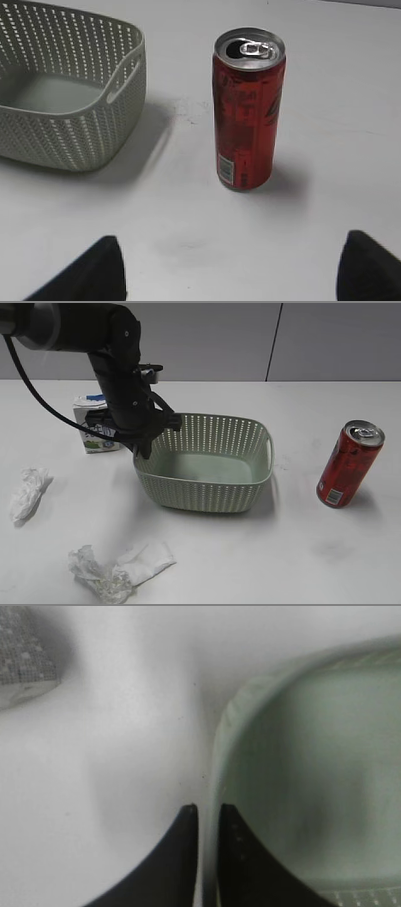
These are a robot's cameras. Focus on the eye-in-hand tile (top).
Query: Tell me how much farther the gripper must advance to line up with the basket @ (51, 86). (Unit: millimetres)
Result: 395 mm
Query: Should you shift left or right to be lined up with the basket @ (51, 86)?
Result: left
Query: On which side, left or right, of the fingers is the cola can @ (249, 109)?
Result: right
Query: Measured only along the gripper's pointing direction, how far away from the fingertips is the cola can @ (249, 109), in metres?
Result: 0.209 m
